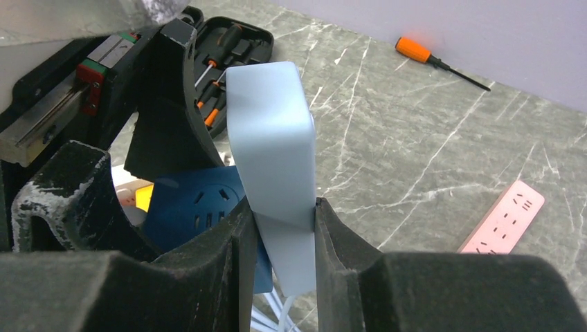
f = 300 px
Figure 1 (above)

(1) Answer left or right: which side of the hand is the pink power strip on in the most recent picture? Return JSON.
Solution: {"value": "right"}
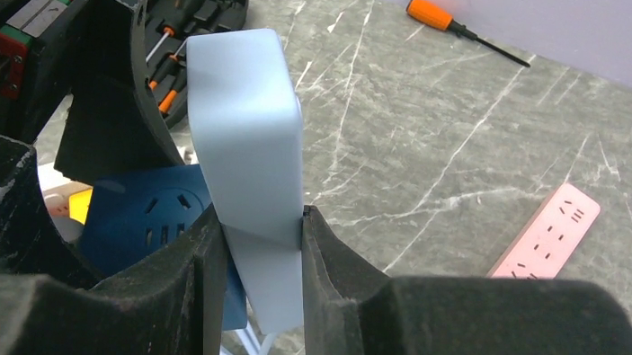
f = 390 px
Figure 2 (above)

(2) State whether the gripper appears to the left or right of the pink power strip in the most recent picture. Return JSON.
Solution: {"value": "left"}
